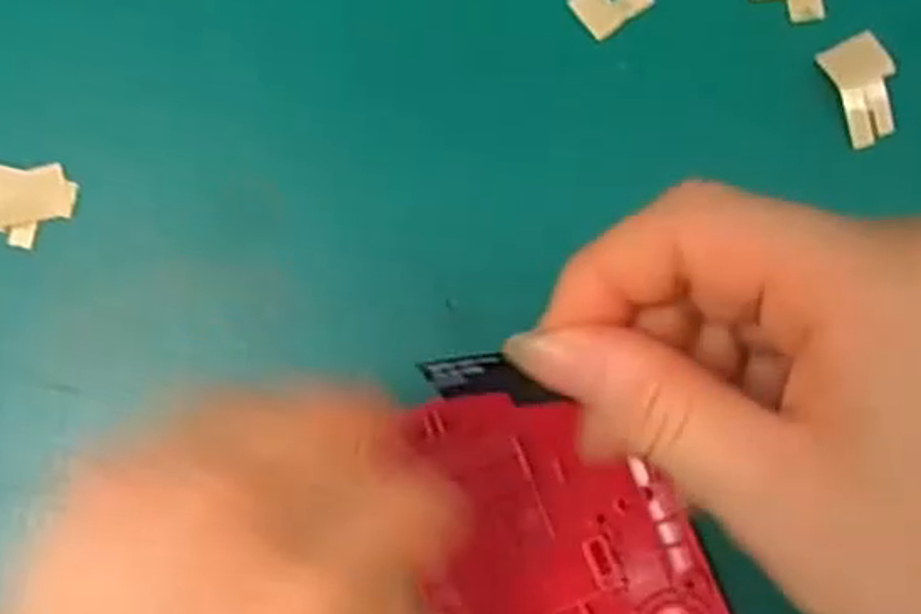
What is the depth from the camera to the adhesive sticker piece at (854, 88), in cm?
26.2
